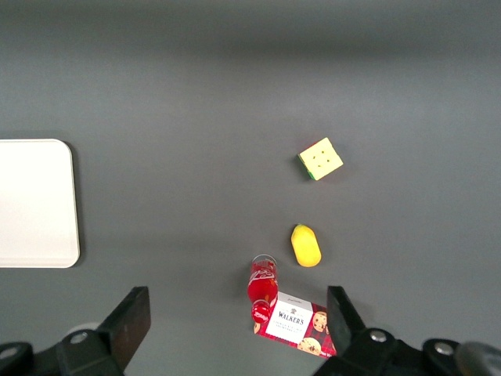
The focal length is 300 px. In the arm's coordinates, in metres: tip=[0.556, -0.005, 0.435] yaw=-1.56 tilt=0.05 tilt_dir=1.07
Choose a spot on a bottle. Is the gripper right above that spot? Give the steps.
Bottle: at (263, 286)
Where the gripper would land: (259, 191)
Offset right in the picture ≈ 0.007 m
Offset up in the picture ≈ -0.140 m
Picture right, in the arm's axes = (cos(yaw), sin(yaw)) = (cos(-1.56), sin(-1.56)) = (0.011, -1.000)
Picture up, in the arm's axes = (-sin(yaw), cos(yaw)) = (1.000, 0.011)
Move = offset right × picture right + offset up × picture up = 0.007 × (0.011, -1.000) + (-0.140) × (1.000, 0.011) = (-0.140, -0.009) m
New position = tip + move = (0.556, -0.005) + (-0.140, -0.009) = (0.416, -0.014) m
Distance to move = √((-0.140)² + (-0.009)²) = 0.140 m
Lined up (within 0.02 m)? 0.140 ≥ 0.02, so no
